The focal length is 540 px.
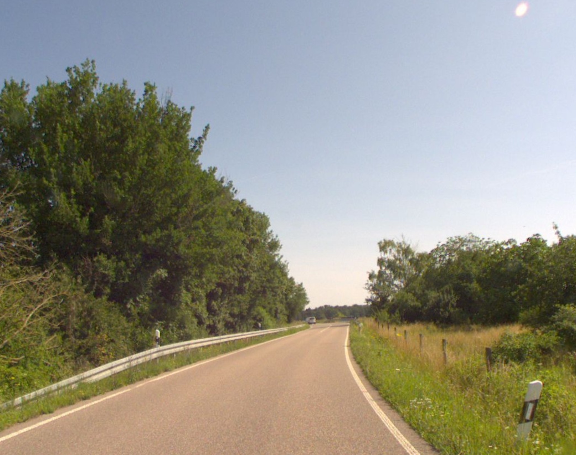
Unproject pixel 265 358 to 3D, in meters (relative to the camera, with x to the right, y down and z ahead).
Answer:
(-0.92, 4.99, 20.32)

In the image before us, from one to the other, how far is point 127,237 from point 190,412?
16.1 metres

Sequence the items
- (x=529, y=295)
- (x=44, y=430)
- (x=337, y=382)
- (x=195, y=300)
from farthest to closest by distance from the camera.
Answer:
(x=195, y=300), (x=529, y=295), (x=337, y=382), (x=44, y=430)

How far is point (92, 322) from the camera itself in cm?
1805

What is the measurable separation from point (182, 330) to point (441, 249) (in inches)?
2196

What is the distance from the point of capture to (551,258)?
81.7ft

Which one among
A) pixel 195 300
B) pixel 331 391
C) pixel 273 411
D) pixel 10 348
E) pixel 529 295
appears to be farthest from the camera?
pixel 195 300

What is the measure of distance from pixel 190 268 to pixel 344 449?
70.3ft

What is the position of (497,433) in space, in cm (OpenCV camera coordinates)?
(251, 246, 639)

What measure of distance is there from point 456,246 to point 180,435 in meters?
77.9

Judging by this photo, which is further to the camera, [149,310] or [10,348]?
[149,310]

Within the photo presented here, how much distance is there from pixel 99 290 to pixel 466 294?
57.9 m

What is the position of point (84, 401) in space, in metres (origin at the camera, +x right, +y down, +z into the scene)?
(-3.92, 3.25, 9.63)

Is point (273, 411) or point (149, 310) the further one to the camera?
point (149, 310)

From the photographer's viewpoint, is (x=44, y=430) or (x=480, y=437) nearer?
(x=480, y=437)

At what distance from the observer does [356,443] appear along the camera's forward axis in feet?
20.9

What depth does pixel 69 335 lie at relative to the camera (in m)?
17.8

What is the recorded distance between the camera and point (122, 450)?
5.82 m

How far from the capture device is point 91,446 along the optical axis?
6.02 metres

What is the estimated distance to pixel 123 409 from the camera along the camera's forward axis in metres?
8.66

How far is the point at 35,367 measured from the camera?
41.2 feet

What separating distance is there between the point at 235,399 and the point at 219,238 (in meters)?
14.0

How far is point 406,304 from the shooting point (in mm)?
71157
